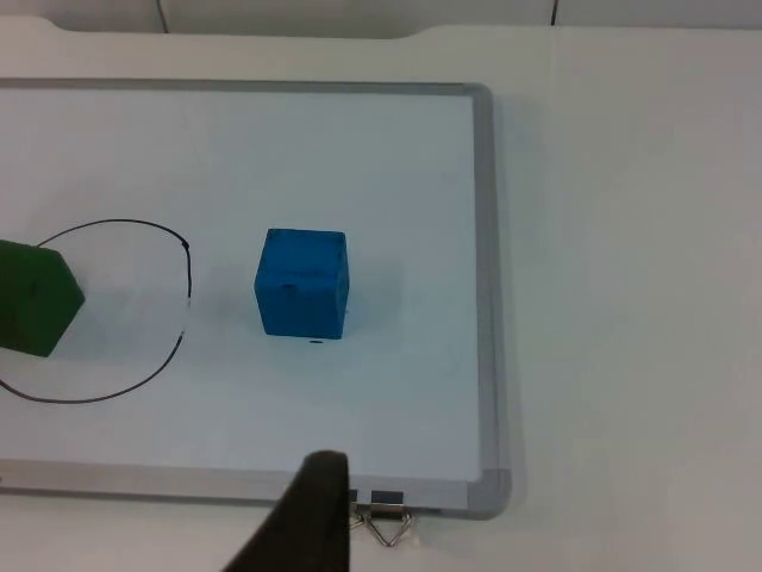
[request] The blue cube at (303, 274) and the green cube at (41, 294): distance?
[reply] ~6.3 inches
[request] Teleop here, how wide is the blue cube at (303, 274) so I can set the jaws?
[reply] Around 2.3 inches, I'd say.
